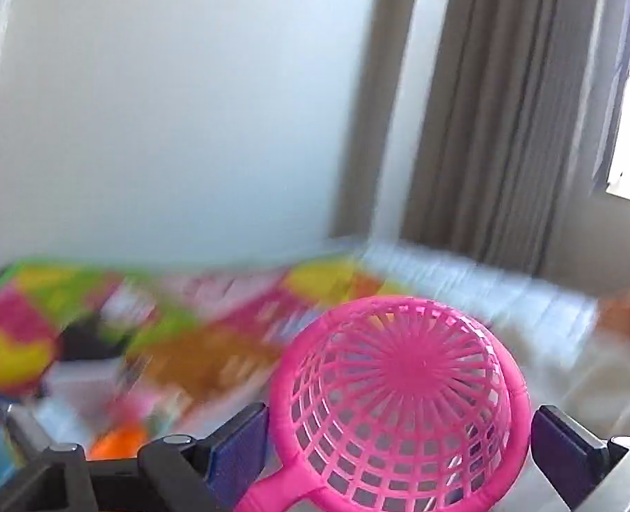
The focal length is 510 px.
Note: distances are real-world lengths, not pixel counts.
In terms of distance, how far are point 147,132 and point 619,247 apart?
1.72m

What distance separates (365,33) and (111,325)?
3.368 ft

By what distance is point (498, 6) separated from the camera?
1805 millimetres

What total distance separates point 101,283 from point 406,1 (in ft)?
3.63

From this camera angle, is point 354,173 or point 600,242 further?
point 600,242

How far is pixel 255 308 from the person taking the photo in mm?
791

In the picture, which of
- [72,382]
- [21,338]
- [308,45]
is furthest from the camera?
[308,45]

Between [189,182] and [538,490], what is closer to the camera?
[538,490]

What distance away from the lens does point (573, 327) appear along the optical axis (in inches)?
37.02

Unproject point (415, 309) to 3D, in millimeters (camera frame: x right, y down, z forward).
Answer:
(27, 14, 136)

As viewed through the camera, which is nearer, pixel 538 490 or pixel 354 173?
pixel 538 490

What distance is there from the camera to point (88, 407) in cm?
45.4

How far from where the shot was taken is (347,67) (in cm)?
128.4

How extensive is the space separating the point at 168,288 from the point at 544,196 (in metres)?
1.54

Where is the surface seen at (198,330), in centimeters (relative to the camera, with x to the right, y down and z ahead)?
(-16.1, 9.9, 69.0)

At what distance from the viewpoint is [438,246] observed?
2078mm

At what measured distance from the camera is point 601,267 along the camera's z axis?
70.25 inches

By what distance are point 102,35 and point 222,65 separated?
0.28 metres

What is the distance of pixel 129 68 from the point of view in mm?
765

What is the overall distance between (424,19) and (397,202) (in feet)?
1.86

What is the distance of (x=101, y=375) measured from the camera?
45.9cm

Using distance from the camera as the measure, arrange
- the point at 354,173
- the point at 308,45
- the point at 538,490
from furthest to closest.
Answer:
the point at 354,173 > the point at 308,45 > the point at 538,490

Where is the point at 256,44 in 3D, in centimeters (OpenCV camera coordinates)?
(-13.1, -42.9, 99.4)
